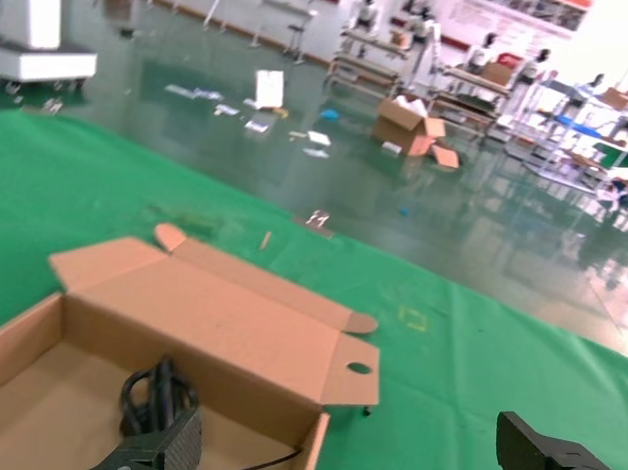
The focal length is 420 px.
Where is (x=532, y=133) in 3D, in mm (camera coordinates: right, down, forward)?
(3386, -1572, 6354)

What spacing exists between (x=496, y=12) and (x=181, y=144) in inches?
227.38

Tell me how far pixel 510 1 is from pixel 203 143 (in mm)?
5689

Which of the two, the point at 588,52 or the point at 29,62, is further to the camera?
the point at 588,52

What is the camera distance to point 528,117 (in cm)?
638.8

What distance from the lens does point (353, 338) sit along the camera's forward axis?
47.9 centimetres

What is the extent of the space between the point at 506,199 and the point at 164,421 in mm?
4708

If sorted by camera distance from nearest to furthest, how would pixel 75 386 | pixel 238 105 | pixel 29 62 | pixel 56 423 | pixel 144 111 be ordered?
pixel 56 423 → pixel 75 386 → pixel 29 62 → pixel 144 111 → pixel 238 105

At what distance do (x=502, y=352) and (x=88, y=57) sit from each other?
3054mm

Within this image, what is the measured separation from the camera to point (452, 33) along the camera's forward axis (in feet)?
21.781

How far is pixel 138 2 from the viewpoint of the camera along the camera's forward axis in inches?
274.91

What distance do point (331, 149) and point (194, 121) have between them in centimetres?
123.7

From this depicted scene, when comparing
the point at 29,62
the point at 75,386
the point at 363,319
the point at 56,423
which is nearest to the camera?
the point at 56,423

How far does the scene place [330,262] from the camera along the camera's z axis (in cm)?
62.6

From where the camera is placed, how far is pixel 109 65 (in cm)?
383.7

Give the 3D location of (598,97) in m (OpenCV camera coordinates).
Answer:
(3.831, -1.855, 5.486)

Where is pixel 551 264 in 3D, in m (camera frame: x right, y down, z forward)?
(1.931, 0.238, 3.308)

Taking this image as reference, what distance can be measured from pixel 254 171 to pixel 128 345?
261.1 cm

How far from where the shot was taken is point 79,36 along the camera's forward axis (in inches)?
168.39

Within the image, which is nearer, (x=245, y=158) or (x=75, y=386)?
(x=75, y=386)

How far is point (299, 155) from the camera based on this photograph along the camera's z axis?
11.336 feet

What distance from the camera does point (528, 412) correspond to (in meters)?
0.473
